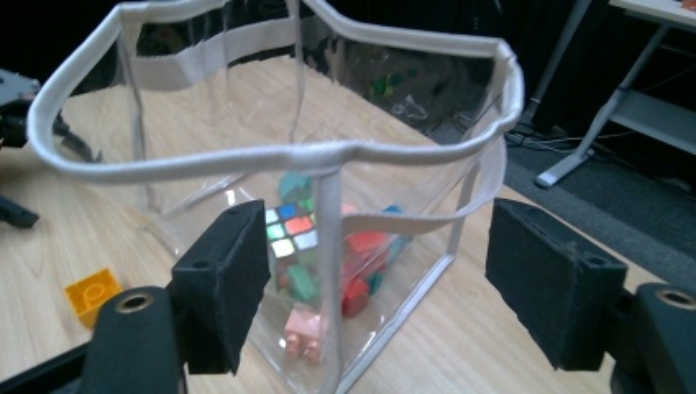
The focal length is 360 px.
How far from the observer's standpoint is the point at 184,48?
26.1 centimetres

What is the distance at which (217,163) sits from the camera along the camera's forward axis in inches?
4.91

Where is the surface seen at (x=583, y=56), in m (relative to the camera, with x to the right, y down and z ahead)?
(1.092, -0.650, 1.641)

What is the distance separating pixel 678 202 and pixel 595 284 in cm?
207.9

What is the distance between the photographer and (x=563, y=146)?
1824 millimetres

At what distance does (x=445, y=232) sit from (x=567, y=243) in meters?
0.326

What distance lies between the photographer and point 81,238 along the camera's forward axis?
33.2 cm

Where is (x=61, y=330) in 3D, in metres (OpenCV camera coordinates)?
(-0.216, 0.101, 0.268)

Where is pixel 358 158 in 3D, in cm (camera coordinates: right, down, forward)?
(0.4, -1.4, 12.9)

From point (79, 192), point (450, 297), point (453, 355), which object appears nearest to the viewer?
point (453, 355)

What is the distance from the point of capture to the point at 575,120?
184.7 cm

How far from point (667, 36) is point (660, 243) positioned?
796 millimetres

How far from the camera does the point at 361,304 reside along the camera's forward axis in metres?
0.303

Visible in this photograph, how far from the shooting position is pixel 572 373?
0.288 meters

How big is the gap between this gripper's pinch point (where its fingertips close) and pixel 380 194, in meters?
0.316

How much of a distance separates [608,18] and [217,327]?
6.650ft

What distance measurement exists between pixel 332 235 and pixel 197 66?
22.0 centimetres

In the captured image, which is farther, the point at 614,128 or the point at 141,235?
the point at 614,128

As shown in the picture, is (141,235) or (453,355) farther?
(141,235)

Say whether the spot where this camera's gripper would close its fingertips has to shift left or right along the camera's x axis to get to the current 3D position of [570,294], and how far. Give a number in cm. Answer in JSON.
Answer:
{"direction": "right", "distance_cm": 3.4}

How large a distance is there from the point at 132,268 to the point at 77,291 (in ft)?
0.149

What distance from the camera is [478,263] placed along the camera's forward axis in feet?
1.194

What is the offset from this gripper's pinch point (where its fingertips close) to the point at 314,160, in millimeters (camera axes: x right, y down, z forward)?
(-20, -19, 8)

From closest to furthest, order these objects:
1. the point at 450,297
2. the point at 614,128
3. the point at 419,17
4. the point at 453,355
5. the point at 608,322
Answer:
the point at 608,322
the point at 453,355
the point at 450,297
the point at 419,17
the point at 614,128

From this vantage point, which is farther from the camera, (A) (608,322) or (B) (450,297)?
(B) (450,297)

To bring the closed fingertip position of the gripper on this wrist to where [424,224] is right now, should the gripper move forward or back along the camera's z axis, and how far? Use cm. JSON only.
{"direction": "forward", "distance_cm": 5.7}

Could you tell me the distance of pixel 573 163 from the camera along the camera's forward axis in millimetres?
1667
